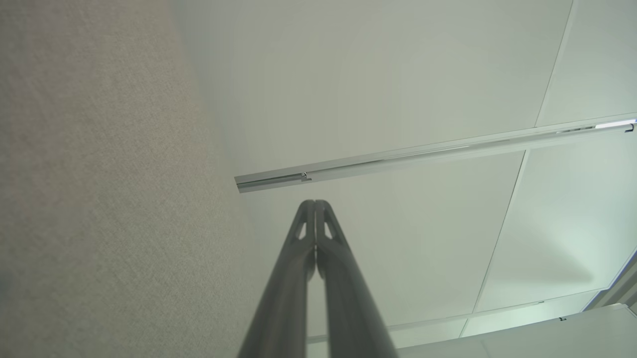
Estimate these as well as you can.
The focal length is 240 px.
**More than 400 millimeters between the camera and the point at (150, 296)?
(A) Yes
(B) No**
B

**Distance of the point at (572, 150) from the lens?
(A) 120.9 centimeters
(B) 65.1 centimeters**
B

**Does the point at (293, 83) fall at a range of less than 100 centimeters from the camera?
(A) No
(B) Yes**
B

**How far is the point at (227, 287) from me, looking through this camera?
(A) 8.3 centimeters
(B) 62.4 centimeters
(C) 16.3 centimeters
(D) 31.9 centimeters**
D

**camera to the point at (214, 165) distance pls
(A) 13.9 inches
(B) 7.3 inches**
A

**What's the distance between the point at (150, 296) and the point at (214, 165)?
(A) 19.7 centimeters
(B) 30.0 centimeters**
A

